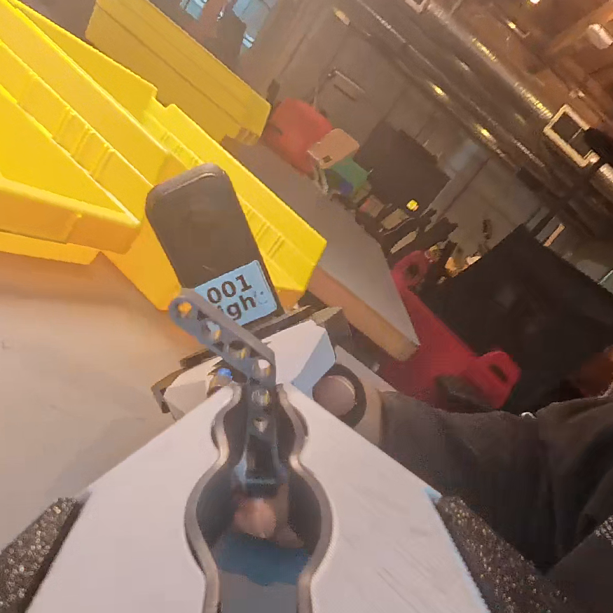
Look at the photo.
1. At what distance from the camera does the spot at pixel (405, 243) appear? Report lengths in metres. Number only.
4.8
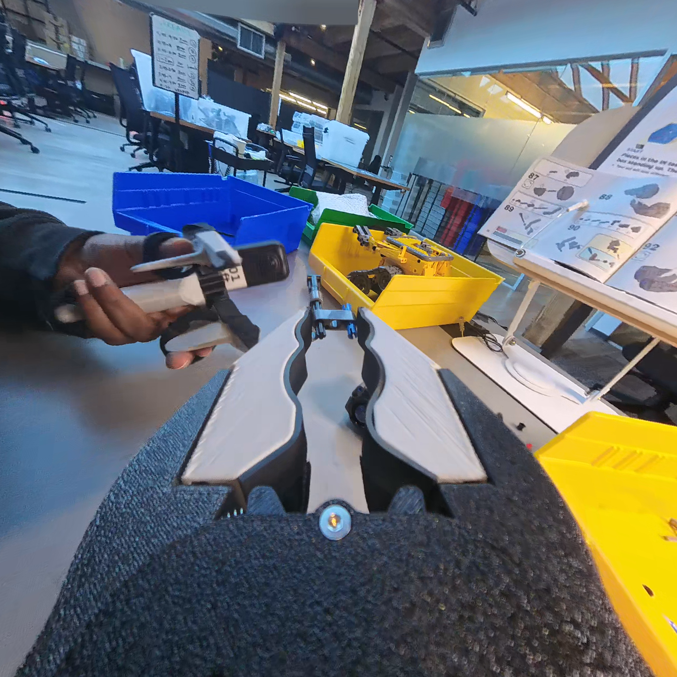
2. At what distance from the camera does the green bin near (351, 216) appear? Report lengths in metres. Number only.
0.7
